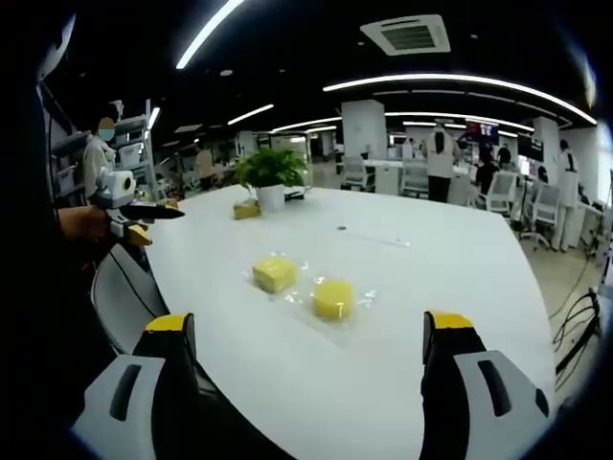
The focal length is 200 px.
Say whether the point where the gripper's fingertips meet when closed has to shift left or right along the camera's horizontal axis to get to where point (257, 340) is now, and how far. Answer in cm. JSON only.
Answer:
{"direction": "left", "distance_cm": 9.8}

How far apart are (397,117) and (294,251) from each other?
22.204 ft

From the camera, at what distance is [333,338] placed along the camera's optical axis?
29.2 centimetres

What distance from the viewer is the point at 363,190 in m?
3.445

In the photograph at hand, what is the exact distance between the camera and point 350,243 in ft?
1.992

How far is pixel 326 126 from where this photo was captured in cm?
552.9

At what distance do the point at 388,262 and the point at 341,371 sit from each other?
1.055 feet

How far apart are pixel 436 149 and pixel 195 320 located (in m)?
2.862

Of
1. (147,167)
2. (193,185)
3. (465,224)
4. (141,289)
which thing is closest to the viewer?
(141,289)

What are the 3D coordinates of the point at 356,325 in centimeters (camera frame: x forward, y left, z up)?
(31.4, -8.3, -17.0)

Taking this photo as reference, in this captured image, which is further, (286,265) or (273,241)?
(273,241)

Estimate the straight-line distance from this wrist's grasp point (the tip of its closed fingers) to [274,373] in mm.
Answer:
200

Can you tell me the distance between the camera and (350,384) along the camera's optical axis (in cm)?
20.9

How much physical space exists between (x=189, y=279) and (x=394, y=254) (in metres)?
0.567

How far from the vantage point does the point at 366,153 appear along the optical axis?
5104 millimetres

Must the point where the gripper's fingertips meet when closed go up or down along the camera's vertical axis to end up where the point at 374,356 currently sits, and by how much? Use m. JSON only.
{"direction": "down", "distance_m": 0.139}

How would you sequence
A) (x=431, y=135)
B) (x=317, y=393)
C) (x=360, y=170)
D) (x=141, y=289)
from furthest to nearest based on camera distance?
1. (x=360, y=170)
2. (x=431, y=135)
3. (x=141, y=289)
4. (x=317, y=393)

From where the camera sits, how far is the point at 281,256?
1.868 ft

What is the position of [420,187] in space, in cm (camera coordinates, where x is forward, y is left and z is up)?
(279.1, -174.5, 61.9)

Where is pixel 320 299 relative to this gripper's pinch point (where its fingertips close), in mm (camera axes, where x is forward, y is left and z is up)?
(212, -10, -72)

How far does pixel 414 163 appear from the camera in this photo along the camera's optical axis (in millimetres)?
2738

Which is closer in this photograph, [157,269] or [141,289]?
[141,289]

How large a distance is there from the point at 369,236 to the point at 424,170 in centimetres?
273.8

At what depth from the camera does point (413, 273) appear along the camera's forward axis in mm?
425

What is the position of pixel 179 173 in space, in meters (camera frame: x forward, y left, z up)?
(4.949, 3.784, 1.557)

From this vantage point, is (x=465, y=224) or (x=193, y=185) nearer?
(x=465, y=224)

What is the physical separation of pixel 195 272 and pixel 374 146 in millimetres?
5731
